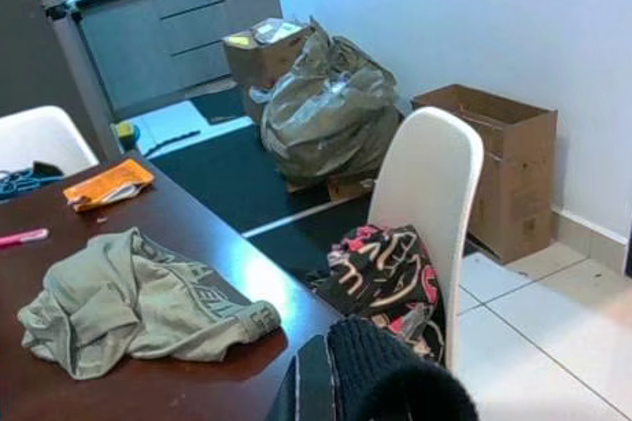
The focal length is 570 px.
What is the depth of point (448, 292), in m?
0.69
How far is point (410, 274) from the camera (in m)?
0.72
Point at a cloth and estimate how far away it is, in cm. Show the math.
Pixel: (125, 295)
Edge pixels: (18, 316), (229, 286)
Apparent size = sqrt((229 - 18)^2 + (316 - 286)^2) = 213 px
Real size ≈ 20.3 cm
Distance from the camera = focal length * real size / apparent size = 570 * 20.3 / 213 = 54.3 cm
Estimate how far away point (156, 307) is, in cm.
50.5
